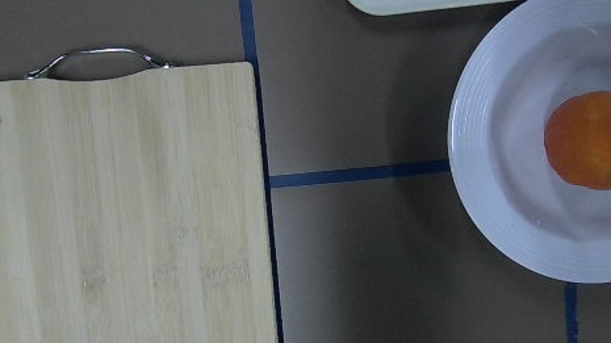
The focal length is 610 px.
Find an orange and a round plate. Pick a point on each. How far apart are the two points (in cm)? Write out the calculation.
Orange: at (601, 134), depth ≈ 41.1 cm
Round plate: at (577, 40), depth ≈ 45.5 cm
Offset in the image plane ≈ 7.6 cm
Depth offset = 45.5 - 41.1 = 4.4 cm
Straight-line distance = √(offset in the image plane² + depth offset²) = √(7.6² + 4.4²) = 8.8 cm
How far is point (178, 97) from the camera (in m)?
0.469
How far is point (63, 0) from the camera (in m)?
0.474
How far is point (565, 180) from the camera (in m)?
0.449
